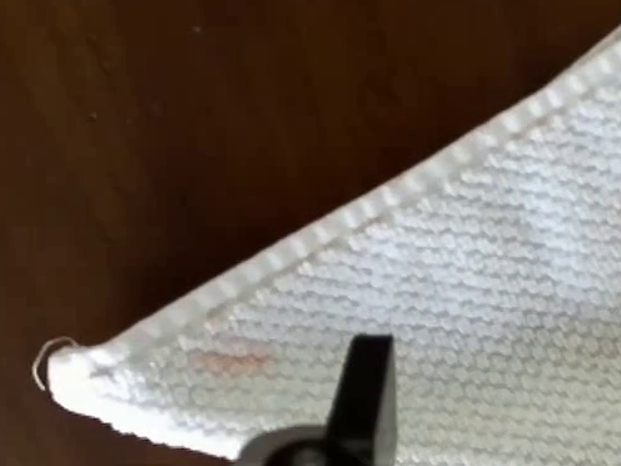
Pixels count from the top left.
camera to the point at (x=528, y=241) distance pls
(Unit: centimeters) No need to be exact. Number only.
23
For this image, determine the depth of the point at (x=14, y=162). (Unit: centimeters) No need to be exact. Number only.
23
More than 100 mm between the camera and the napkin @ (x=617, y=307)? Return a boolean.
True
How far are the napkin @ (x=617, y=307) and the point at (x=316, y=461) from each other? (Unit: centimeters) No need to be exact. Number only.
14
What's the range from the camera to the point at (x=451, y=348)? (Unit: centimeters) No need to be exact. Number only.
23
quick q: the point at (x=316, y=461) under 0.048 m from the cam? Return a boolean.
False
